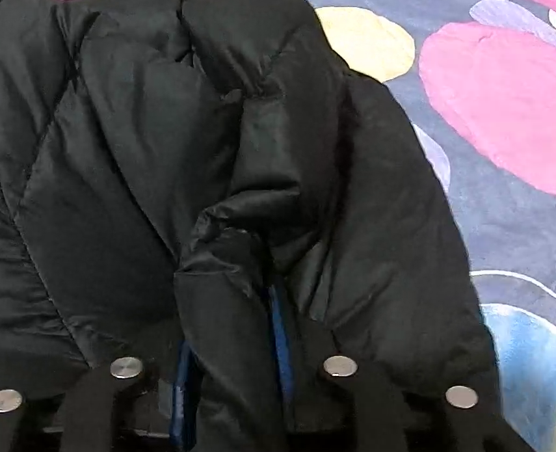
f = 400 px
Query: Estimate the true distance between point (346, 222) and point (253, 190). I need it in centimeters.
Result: about 2.8cm
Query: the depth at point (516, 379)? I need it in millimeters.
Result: about 123mm
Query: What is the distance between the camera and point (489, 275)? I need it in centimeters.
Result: about 14.7cm
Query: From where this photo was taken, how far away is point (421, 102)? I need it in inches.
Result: about 8.2in
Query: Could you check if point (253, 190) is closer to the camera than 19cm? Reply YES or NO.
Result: YES
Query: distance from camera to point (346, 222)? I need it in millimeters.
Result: about 112mm
